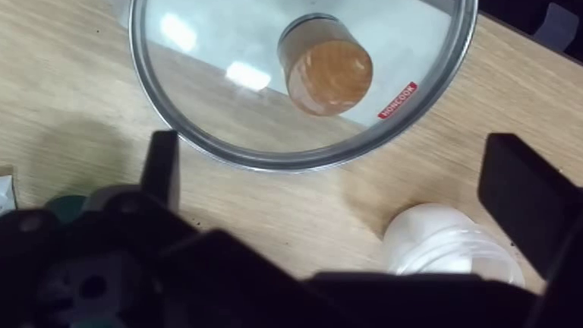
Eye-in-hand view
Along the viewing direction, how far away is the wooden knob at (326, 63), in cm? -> 22.7 cm.
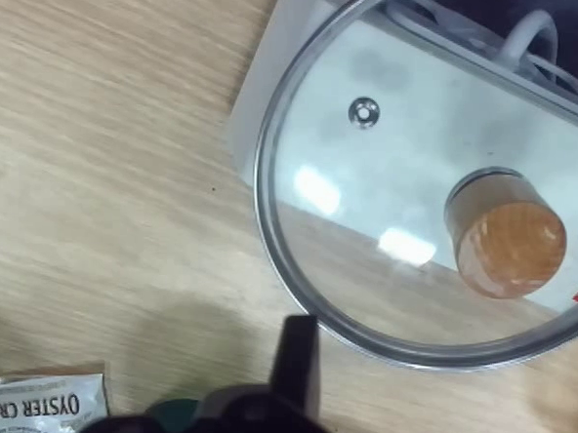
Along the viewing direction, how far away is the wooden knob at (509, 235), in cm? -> 22.8 cm.
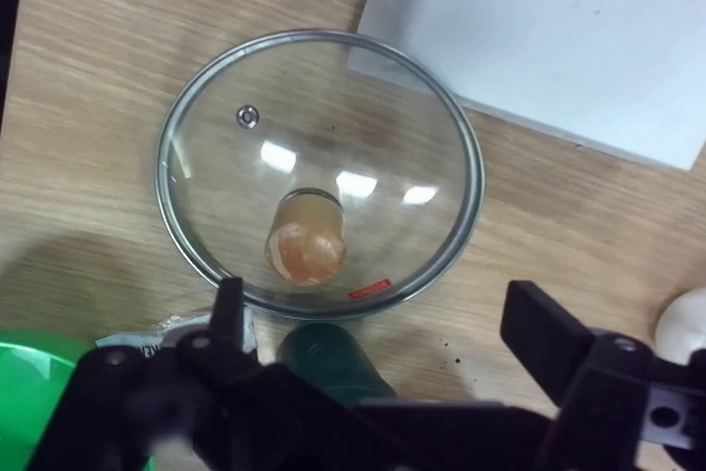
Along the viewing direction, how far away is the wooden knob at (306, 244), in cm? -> 22.0 cm.
